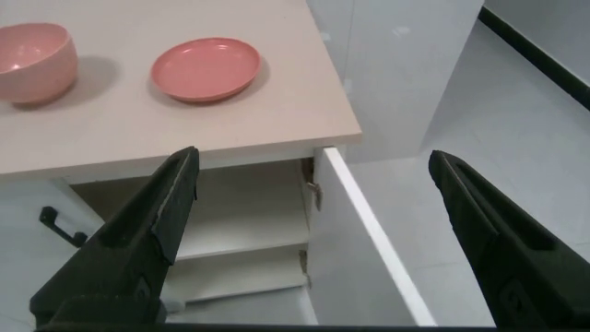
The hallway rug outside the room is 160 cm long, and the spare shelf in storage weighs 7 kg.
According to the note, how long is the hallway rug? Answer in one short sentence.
The hallway rug is 160 cm long.
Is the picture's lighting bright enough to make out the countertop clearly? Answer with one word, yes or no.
Yes
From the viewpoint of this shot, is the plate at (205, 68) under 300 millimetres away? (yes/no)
no
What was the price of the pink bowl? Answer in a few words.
Can't tell from the photo.
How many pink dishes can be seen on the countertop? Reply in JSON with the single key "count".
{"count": 2}
